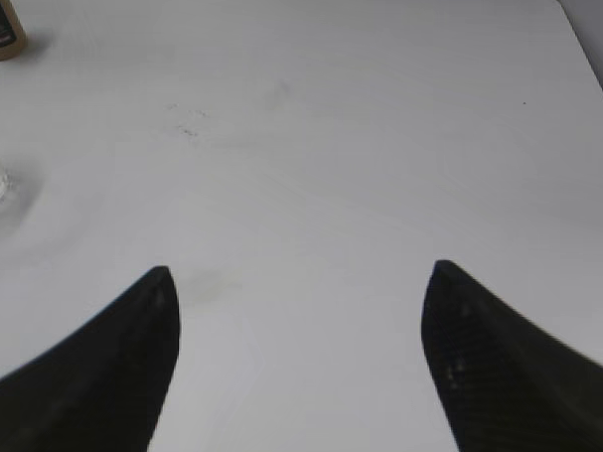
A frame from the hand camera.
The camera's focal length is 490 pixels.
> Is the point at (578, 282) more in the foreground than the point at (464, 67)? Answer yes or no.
Yes
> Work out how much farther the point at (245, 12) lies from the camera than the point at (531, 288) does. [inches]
7.9
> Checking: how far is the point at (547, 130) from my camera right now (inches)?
17.8
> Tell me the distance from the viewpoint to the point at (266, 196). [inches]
15.8
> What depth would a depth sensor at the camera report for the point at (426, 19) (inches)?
21.9
